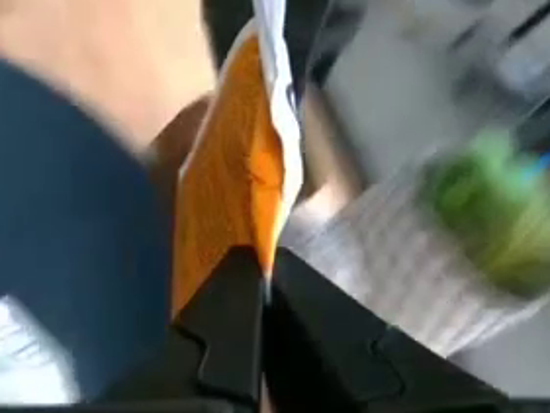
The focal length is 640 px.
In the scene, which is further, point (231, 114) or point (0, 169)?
point (0, 169)

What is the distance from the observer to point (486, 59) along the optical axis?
3.625 m

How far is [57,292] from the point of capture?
1.171 ft

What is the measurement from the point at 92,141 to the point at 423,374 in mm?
400

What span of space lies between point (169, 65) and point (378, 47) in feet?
8.805

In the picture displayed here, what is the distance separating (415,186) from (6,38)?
0.997 ft

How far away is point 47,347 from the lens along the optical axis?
33.5cm

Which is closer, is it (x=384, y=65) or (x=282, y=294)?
(x=282, y=294)

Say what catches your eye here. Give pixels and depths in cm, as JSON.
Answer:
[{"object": "sachet", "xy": [231, 243], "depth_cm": 10.9}]

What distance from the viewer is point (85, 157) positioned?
16.59 inches

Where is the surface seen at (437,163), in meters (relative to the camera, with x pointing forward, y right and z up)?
(0.461, 0.113, 0.031)

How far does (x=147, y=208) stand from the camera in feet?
1.427

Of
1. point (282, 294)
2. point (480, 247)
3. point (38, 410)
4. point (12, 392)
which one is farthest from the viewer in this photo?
point (480, 247)

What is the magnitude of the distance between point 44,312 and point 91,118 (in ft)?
0.518

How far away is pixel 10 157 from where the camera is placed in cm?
38.1

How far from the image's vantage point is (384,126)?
266.7 centimetres

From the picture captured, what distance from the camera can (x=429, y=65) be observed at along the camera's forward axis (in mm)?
3359

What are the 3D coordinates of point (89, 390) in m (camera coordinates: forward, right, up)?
(0.340, -0.101, -0.100)
